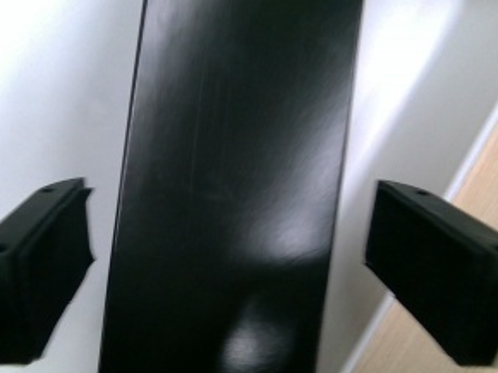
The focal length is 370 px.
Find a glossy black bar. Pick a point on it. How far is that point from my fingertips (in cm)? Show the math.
Where the fingertips would meet: pixel (236, 208), depth ≈ 11.2 cm
Glossy black bar: pixel (218, 270), depth ≈ 8.8 cm
Ahead = object depth - fingertip depth = 8.8 - 11.2 = -2.4 cm
Right of the fingertips ≈ -0.6 cm
Down from the fingertips ≈ 1.4 cm
Distance = sqrt(ahead^2 + right^2 + down^2) = sqrt((-2.4)^2 + (-0.6)^2 + 1.4^2) = 2.8 cm
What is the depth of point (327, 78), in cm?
9.0
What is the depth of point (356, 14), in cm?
9.1
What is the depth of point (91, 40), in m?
0.136
